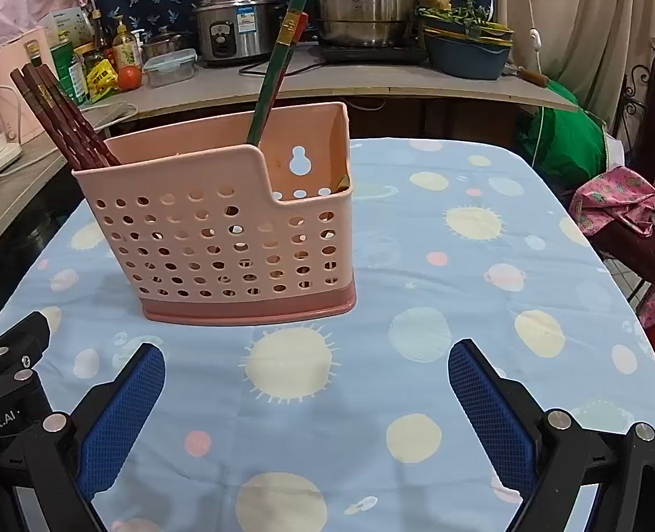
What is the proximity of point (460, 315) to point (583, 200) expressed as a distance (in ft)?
2.707

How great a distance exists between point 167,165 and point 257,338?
145mm

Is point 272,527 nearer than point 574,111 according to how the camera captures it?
Yes

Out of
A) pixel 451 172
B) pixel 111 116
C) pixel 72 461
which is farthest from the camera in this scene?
pixel 111 116

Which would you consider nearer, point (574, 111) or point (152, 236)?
point (152, 236)

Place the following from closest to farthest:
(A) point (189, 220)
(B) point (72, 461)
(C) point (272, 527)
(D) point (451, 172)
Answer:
(B) point (72, 461), (C) point (272, 527), (A) point (189, 220), (D) point (451, 172)

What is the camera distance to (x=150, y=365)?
9.1 centimetres

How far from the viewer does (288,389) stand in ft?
0.763

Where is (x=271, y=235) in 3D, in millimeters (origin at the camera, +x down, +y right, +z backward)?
(-19, -35, -222)

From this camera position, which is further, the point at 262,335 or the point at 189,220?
the point at 262,335

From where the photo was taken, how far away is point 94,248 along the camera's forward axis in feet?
1.170

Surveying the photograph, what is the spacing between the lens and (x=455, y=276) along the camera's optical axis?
297 millimetres

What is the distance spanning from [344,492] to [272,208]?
6.94 inches

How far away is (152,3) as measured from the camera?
894 millimetres

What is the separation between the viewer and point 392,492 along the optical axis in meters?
0.177

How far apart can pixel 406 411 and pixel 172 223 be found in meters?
0.194

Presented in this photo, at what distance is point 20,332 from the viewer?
0.108 m

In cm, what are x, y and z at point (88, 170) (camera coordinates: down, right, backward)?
(-6.0, -15.2, -18.3)

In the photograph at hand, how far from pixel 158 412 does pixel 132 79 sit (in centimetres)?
94.2

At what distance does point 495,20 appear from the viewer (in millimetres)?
871

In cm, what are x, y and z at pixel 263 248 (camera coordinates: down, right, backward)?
(-1.1, -4.1, -22.8)

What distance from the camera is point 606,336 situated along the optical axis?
0.235m

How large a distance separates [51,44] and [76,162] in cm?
108.2
